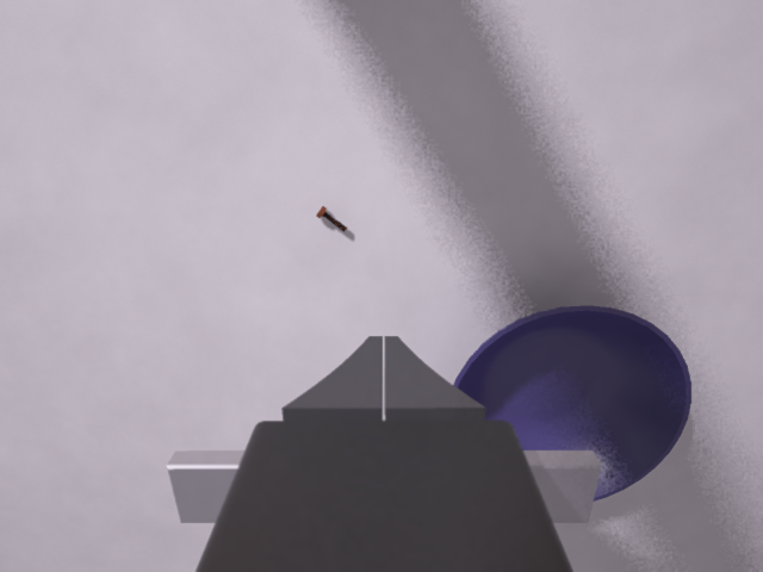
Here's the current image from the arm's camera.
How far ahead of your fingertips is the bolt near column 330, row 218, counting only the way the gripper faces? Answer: about 9.8 centimeters
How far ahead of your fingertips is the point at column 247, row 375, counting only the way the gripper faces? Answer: about 10.2 centimeters
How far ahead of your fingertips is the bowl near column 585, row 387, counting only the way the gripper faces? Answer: about 9.6 centimeters
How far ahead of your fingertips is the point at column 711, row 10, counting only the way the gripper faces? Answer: about 10.4 centimeters
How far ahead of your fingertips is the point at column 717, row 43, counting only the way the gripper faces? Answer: about 10.3 centimeters
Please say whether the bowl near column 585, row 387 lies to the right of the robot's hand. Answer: yep
